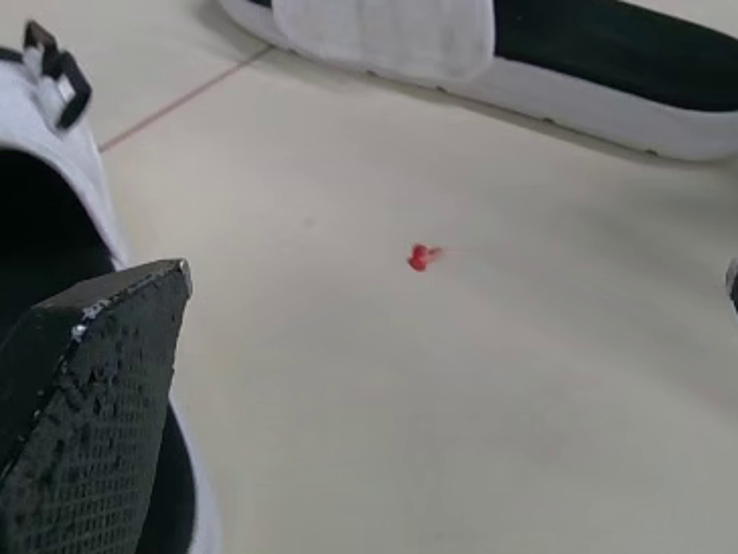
Tell me the distance from the viewpoint to the spot at pixel [408, 250]. A rough figure will do.
Answer: approximately 11 in
The spot at pixel [130, 494] to the spot at pixel [629, 21], how far? A rough figure will do.
Answer: approximately 13 in
Let me know the depth of the spot at pixel [542, 378]. A rough figure will do.
Answer: approximately 9 in
Depth estimate for the spot at pixel [88, 506], please. A rough figure will do.
Answer: approximately 3 in
